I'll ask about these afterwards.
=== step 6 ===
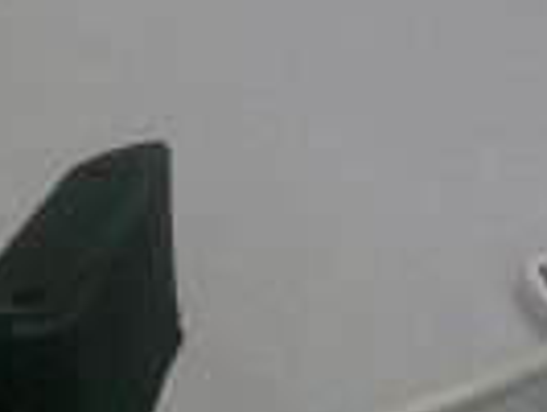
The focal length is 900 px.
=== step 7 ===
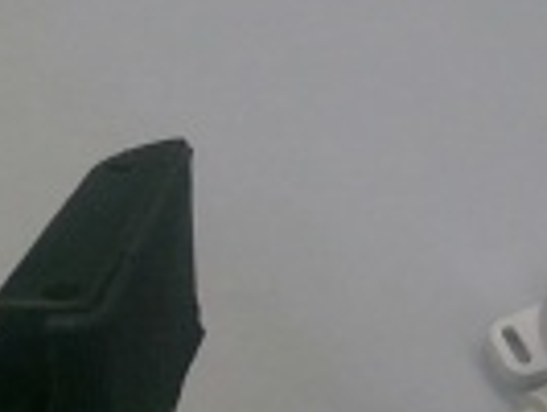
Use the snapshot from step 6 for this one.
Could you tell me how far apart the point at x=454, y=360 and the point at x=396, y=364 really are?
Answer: It comes to 0.5 in.
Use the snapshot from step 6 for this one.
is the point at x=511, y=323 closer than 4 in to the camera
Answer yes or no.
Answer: No
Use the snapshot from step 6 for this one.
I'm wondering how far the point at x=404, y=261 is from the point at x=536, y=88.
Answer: Best guess: 3.4 in.
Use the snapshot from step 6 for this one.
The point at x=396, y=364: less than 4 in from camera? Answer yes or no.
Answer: No
